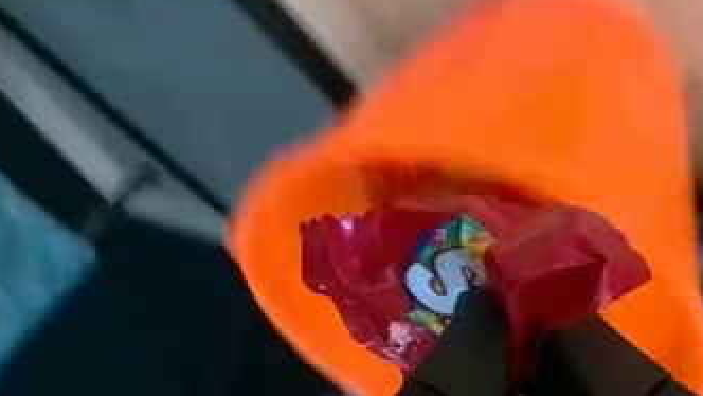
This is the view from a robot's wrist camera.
closer one? the red bowl at x=621, y=100 / the surface at x=109, y=166
red bowl at x=621, y=100
The surface at x=636, y=202 vs the surface at x=47, y=354: is the first one nearer the camera?
Yes.
Please identify which of the surface at x=56, y=126 and the surface at x=699, y=367 is nearest the camera.
surface at x=699, y=367
How far is the surface at x=498, y=325 from me, looking through this camera, in centimetres? A rough figure will do. Leave out the unit.
9
How far is the surface at x=34, y=28 from me, looking through this camera, in centimetres? A rough figure will do. Leave out the unit.
186
